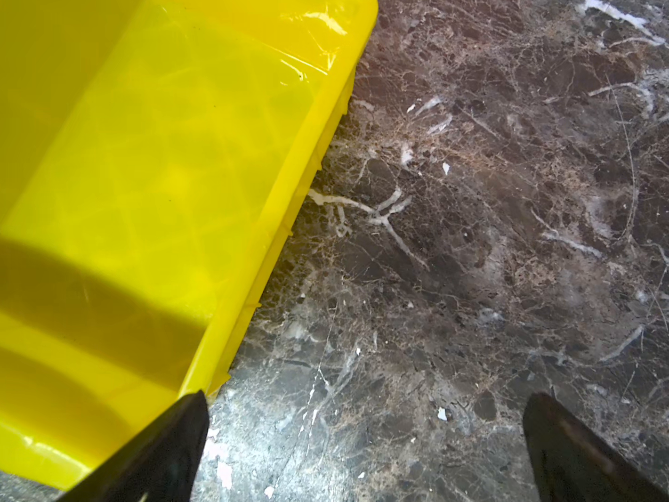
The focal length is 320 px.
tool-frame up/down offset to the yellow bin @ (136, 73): Up 0.08 m.
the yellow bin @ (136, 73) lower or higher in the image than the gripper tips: Higher.
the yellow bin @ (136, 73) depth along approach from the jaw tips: 0.16 m.
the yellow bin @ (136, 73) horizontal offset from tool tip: Left 0.15 m.
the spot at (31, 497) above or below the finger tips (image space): Below.
